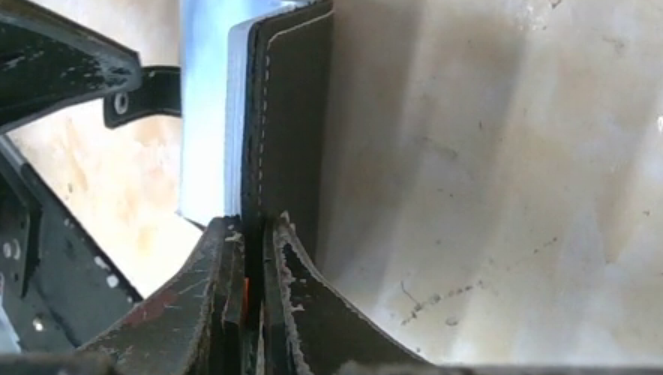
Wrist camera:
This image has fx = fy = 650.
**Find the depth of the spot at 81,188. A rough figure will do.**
~0.36m

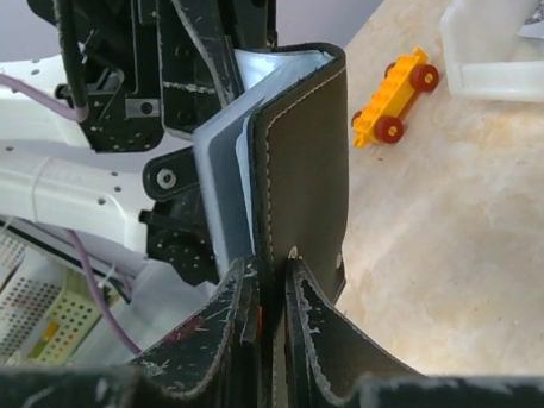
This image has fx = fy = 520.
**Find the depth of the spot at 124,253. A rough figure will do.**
~0.86m

